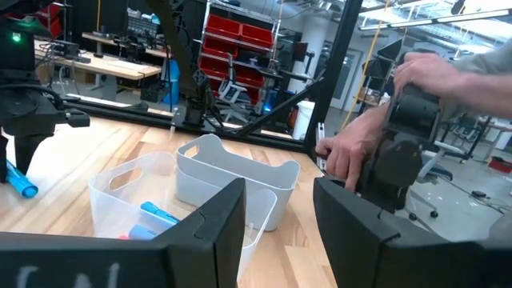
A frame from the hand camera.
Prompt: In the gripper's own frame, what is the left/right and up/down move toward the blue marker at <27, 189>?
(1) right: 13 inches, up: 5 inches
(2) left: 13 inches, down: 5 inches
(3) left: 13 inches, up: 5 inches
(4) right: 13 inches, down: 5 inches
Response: 2

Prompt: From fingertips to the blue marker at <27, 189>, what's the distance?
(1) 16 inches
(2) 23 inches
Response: 1

